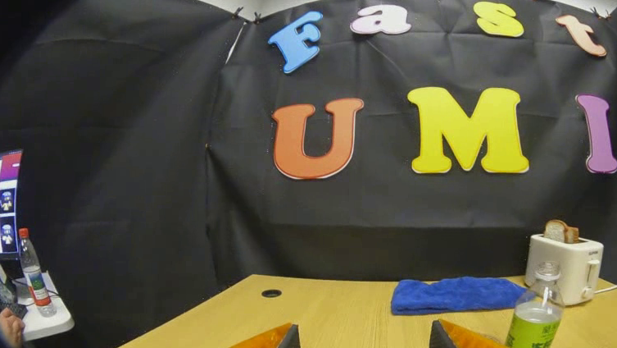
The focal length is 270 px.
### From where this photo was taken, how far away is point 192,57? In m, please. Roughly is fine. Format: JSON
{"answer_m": 0.89}

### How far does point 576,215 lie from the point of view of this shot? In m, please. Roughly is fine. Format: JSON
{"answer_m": 0.42}

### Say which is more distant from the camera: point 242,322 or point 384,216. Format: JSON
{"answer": "point 384,216"}

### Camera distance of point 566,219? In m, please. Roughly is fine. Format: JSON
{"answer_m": 0.43}

